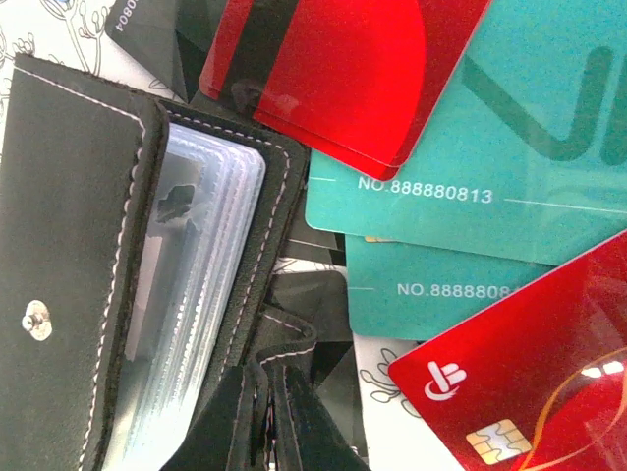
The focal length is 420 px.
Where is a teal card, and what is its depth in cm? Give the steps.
Position in the image: (420, 286)
Endpoints: (437, 334), (449, 250)
Apparent size = sqrt((449 - 437)^2 + (334 - 250)^2) = 85 px
Real size: about 2.0 cm
Depth = focal length * real size / apparent size = 420 * 2.0 / 85 = 9.9 cm
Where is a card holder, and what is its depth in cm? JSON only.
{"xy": [86, 129], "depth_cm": 7.5}
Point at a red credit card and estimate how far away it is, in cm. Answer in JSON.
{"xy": [333, 67], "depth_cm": 9.3}
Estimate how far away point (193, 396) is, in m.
0.099
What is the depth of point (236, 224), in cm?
8.7
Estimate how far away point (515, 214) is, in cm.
8.5
